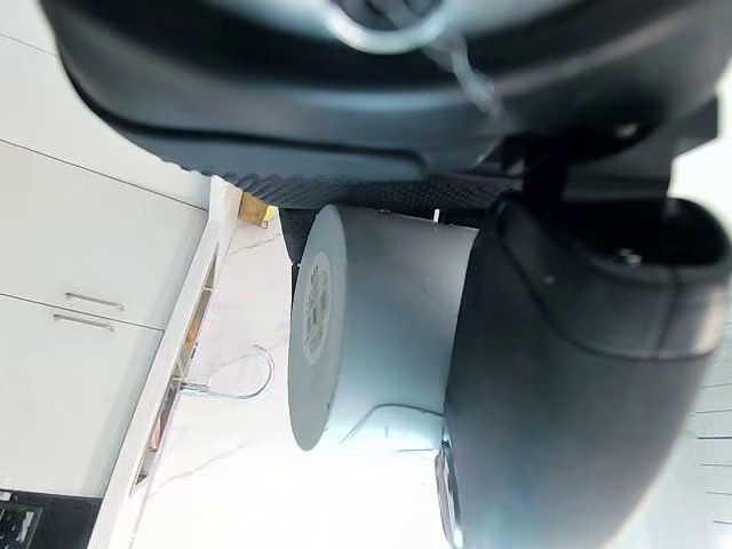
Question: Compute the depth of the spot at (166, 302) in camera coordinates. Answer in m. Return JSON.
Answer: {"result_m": 0.931}

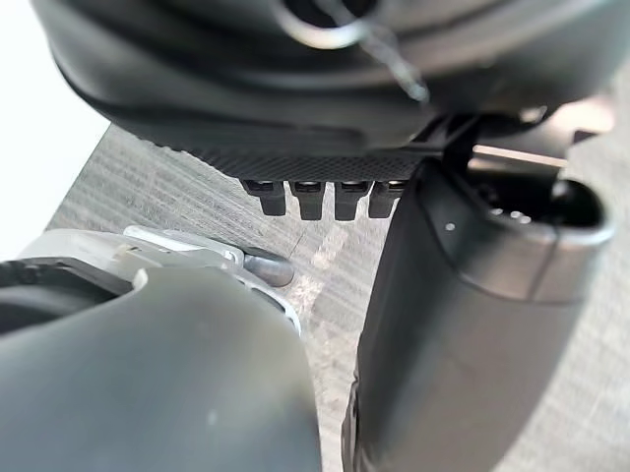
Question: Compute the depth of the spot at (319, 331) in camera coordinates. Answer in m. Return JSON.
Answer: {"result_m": 0.618}

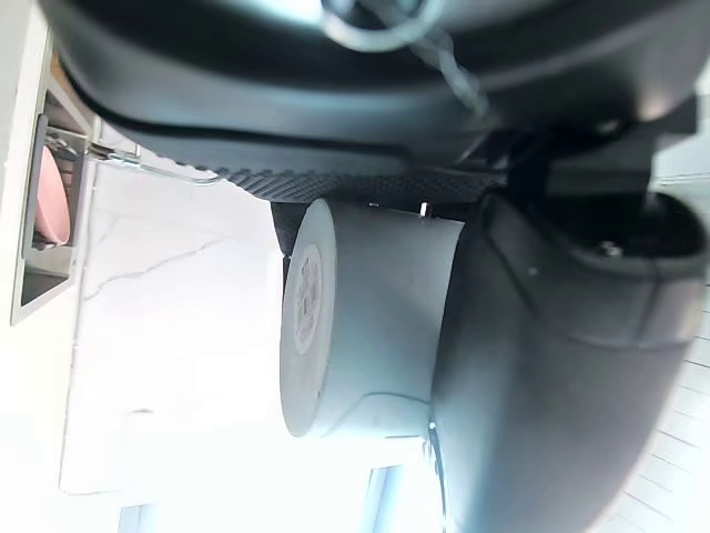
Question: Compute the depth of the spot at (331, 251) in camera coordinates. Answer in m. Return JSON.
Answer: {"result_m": 0.075}

